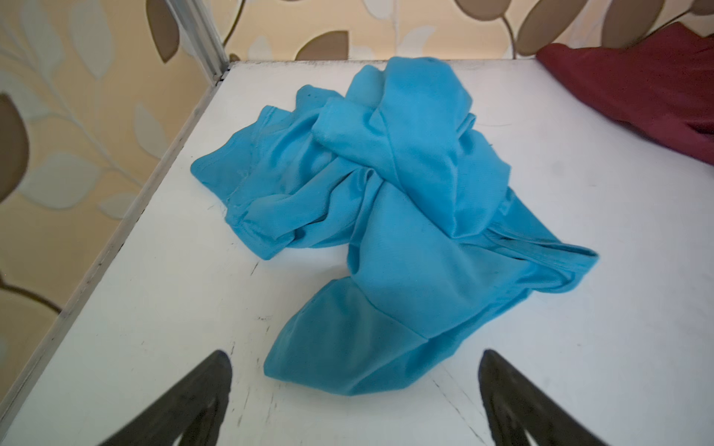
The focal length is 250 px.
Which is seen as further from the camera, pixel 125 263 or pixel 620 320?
pixel 125 263

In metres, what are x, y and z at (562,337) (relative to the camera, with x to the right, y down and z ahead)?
(0.155, 0.082, 0.188)

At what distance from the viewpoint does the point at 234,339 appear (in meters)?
0.199

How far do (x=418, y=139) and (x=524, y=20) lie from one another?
1.146 feet

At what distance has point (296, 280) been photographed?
221 mm

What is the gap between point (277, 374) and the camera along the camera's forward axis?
166 mm

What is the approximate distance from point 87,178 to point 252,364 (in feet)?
0.880

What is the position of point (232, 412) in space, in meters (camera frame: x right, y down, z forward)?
(-0.086, 0.125, 0.174)

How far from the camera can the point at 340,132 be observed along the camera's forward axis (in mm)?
199

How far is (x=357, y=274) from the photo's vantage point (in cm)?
16.8

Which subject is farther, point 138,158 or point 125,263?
point 138,158

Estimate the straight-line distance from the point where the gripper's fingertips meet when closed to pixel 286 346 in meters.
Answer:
0.087

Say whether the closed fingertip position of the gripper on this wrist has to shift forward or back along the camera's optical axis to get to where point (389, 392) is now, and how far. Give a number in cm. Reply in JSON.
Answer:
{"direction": "forward", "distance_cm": 8.1}

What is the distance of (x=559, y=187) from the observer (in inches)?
10.10

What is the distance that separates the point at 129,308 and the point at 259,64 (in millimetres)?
374

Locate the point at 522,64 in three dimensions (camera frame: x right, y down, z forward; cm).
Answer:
(24.9, -22.0, 37.4)

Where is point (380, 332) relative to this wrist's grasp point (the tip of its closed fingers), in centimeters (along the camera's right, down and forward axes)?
(1.6, 1.4, 6.1)

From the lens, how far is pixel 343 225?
8.53 inches

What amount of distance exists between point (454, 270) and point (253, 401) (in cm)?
16.9

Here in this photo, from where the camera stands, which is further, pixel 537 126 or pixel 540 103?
pixel 540 103

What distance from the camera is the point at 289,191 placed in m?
0.225

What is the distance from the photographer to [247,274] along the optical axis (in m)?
0.226

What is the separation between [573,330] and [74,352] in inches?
15.45

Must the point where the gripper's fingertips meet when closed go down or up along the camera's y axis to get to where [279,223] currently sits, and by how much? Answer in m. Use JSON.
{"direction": "up", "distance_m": 0.049}

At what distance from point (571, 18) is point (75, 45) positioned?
24.16 inches

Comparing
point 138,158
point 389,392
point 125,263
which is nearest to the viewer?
point 389,392

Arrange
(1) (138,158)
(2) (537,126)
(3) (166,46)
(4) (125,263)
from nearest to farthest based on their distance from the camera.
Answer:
1. (4) (125,263)
2. (2) (537,126)
3. (1) (138,158)
4. (3) (166,46)
